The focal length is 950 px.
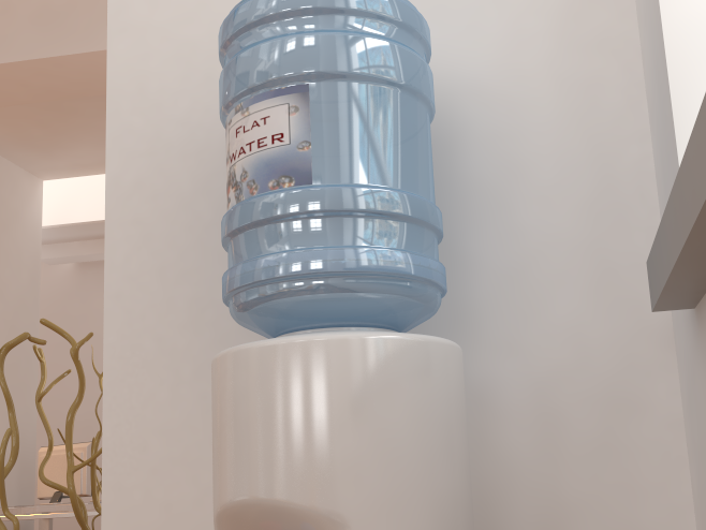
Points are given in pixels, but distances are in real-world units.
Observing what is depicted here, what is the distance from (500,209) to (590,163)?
196 millimetres

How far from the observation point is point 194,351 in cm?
191

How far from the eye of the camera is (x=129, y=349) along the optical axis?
1.95 meters

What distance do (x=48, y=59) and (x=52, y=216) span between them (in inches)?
178

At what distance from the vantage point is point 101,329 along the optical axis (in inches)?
355

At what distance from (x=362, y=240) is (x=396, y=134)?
0.20 metres

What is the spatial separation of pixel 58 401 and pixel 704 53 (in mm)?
8269

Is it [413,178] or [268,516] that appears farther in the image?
[413,178]

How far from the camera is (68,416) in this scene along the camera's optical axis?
7.19 feet

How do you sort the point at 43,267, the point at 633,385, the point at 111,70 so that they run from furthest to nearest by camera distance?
the point at 43,267, the point at 111,70, the point at 633,385

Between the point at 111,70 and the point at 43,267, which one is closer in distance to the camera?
the point at 111,70

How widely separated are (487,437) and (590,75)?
74 centimetres

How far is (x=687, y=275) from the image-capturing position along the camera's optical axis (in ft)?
3.96

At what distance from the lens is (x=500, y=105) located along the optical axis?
6.21ft

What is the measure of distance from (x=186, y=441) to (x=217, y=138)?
62 centimetres

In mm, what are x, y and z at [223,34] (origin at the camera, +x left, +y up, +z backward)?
(217, 388, -1637)

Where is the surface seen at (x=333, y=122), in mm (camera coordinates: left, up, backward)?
(30, 221, -1495)

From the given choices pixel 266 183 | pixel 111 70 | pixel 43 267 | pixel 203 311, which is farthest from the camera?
pixel 43 267

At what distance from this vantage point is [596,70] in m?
1.87

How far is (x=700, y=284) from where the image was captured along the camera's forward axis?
50.0 inches

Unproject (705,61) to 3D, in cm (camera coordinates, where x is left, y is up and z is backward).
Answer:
(-57, 33, -151)

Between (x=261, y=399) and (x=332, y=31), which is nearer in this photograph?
(x=261, y=399)

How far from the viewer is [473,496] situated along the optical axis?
1.73 metres
